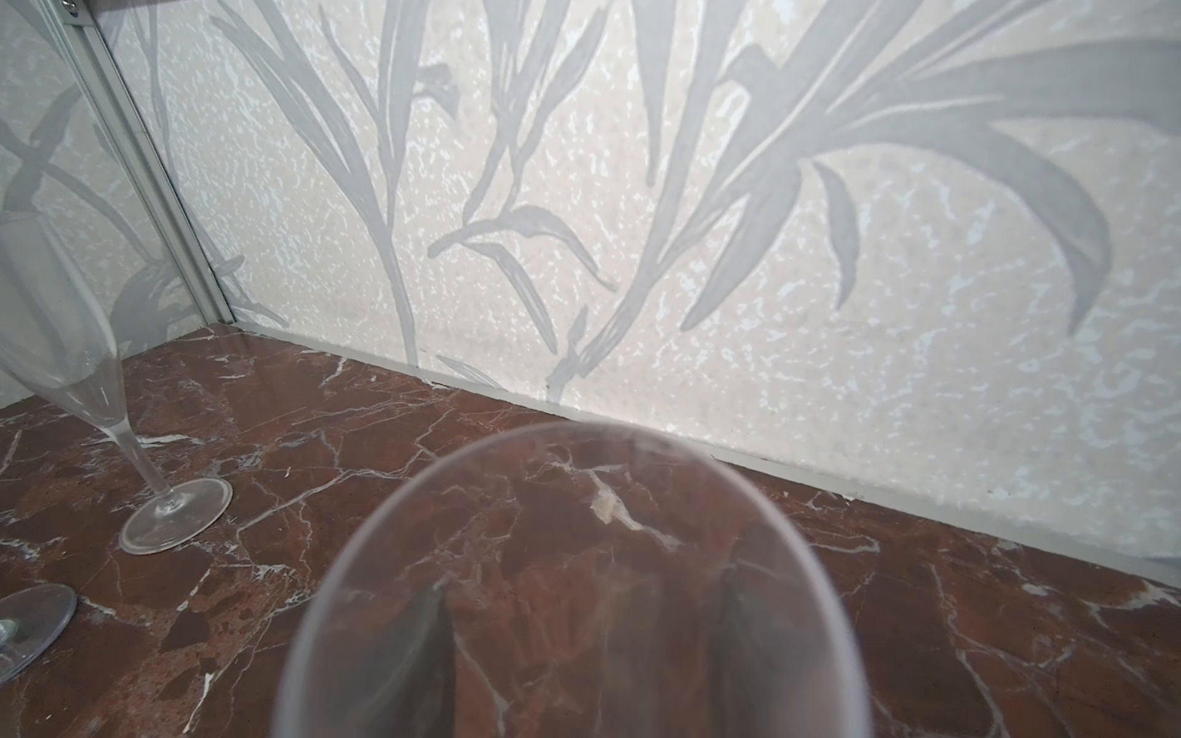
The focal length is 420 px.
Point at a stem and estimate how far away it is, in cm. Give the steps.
Position in the image: (120, 434)
Endpoints: (115, 425), (171, 493)
Size in the image = √((171 - 115)² + (493 - 425)²) = 88 px
Physical size ≈ 6.3 cm
Distance = focal length × physical size / size in the image = 420 × 6.3 / 88 = 30.1 cm
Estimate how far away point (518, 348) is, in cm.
45.6
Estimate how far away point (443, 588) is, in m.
0.26
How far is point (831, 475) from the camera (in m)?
0.36
